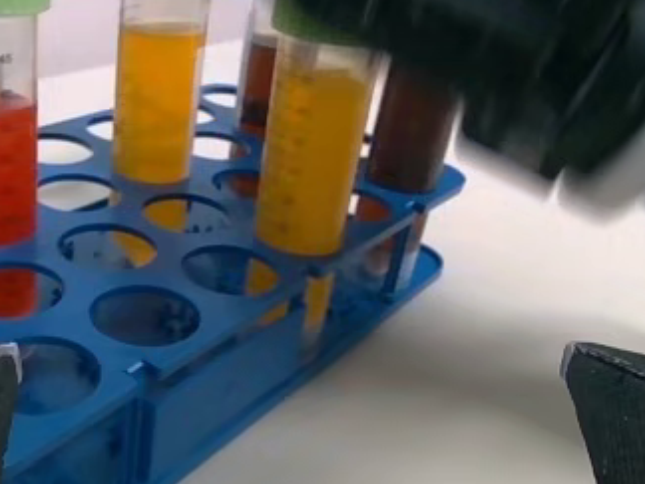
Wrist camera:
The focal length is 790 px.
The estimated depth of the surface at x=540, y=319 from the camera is 0.321 meters.
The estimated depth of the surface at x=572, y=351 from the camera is 0.104 meters.
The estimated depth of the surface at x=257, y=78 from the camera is 0.313 meters.
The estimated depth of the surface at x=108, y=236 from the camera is 0.240 meters.
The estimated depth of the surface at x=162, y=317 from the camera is 0.211 meters.
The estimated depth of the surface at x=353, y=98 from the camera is 0.228 meters.
